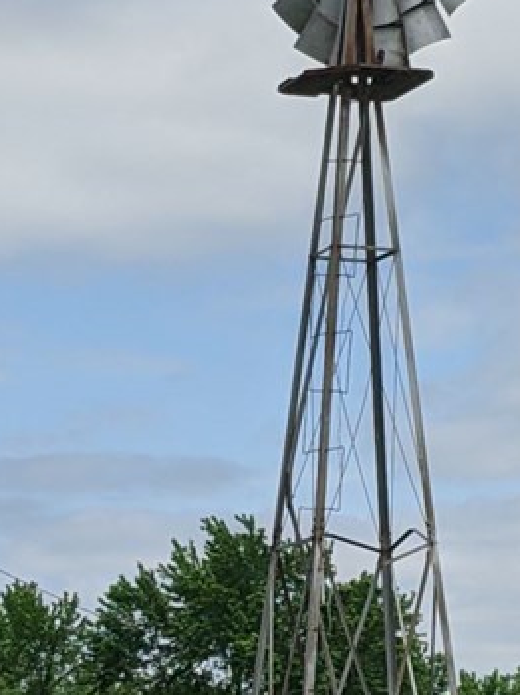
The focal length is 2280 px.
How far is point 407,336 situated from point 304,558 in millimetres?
3090

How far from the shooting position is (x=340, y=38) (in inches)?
642

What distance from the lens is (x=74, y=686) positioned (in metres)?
64.9

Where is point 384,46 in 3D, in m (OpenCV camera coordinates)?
(0.89, -2.14, 16.38)

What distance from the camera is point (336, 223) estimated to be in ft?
52.3

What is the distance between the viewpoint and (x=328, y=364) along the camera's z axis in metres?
15.7

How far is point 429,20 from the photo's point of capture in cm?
1640

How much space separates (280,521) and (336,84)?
317cm

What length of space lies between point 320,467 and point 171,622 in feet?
114

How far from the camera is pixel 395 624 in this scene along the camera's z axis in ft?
51.6

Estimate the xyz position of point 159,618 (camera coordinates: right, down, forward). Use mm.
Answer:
(-2196, 5933, 49719)

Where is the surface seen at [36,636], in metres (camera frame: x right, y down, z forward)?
(-6.39, 8.25, 64.87)

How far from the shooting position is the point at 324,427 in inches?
611

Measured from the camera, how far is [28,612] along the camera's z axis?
213 ft

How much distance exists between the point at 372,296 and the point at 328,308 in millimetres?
588

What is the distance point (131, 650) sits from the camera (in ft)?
164
